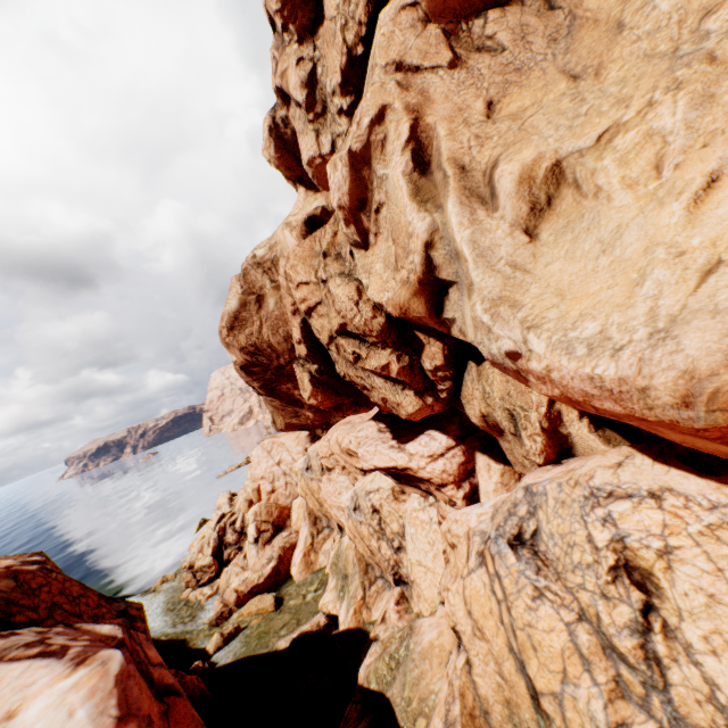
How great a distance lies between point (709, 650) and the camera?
19.4 feet

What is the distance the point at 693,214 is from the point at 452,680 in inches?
460

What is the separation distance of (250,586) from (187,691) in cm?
1047

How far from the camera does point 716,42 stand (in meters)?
6.52

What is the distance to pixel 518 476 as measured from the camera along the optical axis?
1533cm

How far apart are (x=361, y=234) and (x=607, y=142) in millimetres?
6233

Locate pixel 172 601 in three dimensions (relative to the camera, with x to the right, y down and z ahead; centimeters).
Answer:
(-1808, 2238, 3434)

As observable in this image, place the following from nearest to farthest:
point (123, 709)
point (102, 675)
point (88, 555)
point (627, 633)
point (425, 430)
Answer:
point (627, 633) < point (123, 709) < point (102, 675) < point (425, 430) < point (88, 555)

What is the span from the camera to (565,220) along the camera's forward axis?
683 cm

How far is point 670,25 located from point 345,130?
973cm

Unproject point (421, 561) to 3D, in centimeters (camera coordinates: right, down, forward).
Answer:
(305, 1048, 1933)

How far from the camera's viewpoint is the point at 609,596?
6738 millimetres

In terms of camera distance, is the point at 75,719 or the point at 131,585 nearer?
the point at 75,719

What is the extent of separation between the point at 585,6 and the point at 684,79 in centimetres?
544

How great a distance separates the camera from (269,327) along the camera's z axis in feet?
83.7

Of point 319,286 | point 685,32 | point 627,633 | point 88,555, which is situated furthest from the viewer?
point 88,555

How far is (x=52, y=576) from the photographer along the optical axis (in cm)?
1321

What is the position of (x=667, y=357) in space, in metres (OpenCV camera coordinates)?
(3.75, -0.08, 4.51)

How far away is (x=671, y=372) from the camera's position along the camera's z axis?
176 inches

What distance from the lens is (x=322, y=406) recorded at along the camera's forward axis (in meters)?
16.0

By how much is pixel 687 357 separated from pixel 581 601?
211 inches

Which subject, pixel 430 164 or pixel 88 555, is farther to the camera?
pixel 88 555
